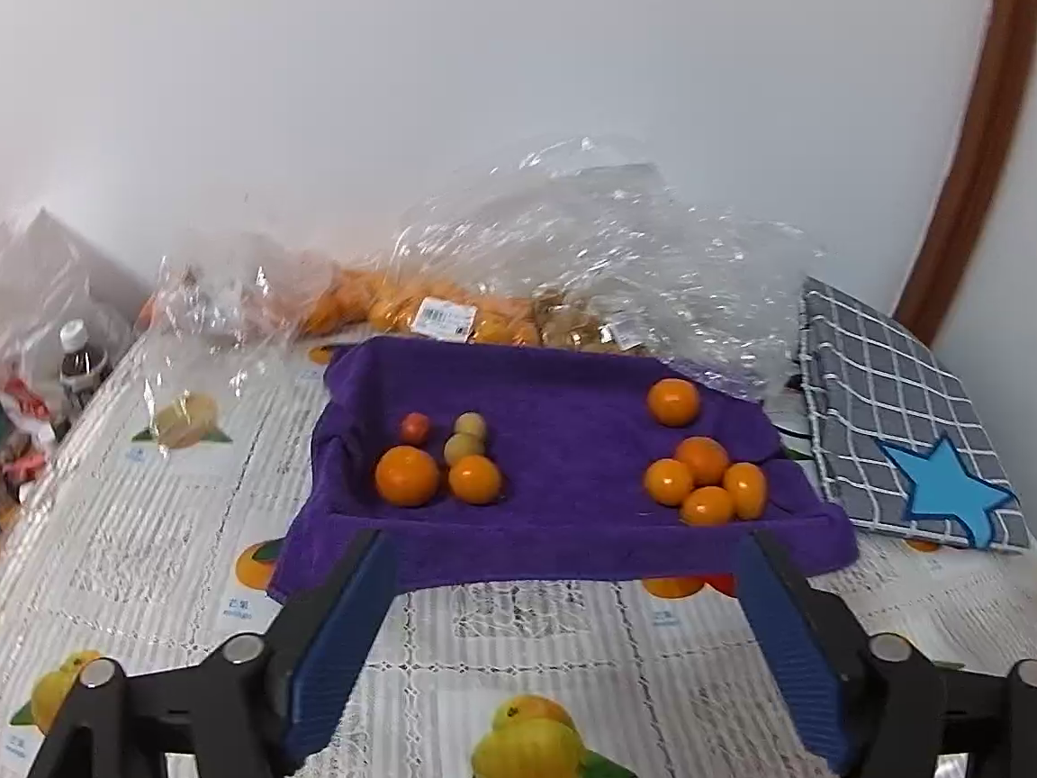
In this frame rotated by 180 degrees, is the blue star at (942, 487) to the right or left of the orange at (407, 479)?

left

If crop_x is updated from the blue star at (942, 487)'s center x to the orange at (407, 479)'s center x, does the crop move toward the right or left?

left

